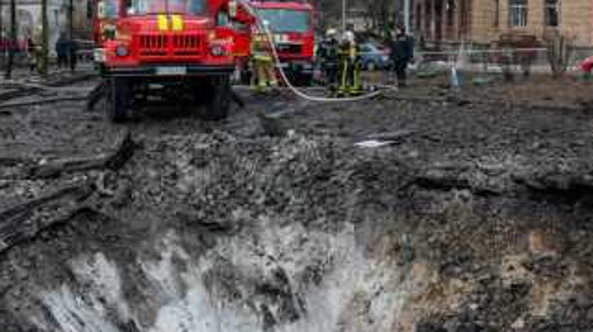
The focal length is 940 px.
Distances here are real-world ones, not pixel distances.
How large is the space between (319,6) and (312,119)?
6135cm

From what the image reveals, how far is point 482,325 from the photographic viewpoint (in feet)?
23.8

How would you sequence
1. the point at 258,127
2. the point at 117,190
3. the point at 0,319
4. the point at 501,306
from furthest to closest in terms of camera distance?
the point at 258,127 > the point at 117,190 > the point at 501,306 > the point at 0,319

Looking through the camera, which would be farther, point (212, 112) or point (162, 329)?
point (212, 112)

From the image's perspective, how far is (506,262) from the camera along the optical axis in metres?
7.76

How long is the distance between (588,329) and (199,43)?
10.4 meters

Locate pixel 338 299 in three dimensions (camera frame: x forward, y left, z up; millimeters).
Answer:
(8426, -366, -1176)

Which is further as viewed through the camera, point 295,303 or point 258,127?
point 258,127

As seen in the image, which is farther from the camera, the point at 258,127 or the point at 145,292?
the point at 258,127

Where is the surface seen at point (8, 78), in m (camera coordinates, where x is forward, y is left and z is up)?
(27.99, 8.65, 2.61)

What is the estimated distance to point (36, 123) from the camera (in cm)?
1608

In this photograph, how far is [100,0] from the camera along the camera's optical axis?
80.8 feet

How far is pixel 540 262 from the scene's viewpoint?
7578 millimetres

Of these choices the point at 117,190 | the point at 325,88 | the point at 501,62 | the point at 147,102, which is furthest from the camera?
the point at 501,62

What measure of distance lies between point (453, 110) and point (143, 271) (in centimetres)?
1055

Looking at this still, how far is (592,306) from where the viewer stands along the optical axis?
22.6 ft

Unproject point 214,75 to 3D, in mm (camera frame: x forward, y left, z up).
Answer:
(16047, 1411, 1553)

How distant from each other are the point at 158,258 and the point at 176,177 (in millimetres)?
1693

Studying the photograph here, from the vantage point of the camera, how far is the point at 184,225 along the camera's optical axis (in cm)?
901

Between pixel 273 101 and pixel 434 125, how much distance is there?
268 inches

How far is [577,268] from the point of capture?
7340mm

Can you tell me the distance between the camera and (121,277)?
7934 millimetres

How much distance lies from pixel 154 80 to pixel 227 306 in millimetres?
8197
